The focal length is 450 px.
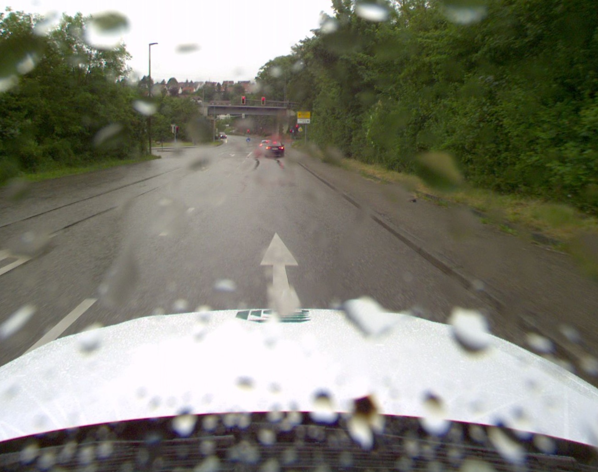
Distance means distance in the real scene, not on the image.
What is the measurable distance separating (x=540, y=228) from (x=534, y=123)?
8.59ft

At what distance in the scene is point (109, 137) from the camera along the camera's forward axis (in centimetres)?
2712

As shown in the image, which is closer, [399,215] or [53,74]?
[399,215]

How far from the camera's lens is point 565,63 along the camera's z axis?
9654 mm

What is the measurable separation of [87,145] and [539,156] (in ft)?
81.0

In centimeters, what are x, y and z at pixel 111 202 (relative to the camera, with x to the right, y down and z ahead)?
(-470, -81, 1096)

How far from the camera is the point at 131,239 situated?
7011 mm

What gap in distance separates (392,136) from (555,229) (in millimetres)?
11746

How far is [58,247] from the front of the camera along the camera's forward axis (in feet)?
21.0

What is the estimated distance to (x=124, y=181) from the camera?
1650 centimetres

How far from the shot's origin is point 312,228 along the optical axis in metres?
7.91

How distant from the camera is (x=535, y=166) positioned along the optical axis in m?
9.57

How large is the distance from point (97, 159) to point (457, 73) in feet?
70.4

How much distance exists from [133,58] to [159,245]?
21.8 metres

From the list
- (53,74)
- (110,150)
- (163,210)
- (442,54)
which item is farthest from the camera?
(110,150)

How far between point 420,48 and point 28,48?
18.1 m

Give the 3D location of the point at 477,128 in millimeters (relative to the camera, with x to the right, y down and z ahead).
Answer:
(4574, -2761, 11627)

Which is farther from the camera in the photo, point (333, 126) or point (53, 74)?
point (333, 126)

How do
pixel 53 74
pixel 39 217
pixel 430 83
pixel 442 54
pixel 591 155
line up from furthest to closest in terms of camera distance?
pixel 53 74 → pixel 430 83 → pixel 442 54 → pixel 39 217 → pixel 591 155

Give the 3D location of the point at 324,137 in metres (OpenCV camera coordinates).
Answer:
(2.25, -8.73, 39.61)

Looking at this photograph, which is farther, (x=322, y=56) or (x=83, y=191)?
(x=322, y=56)

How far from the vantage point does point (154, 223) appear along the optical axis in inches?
327

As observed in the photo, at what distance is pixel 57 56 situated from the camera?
68.2 feet
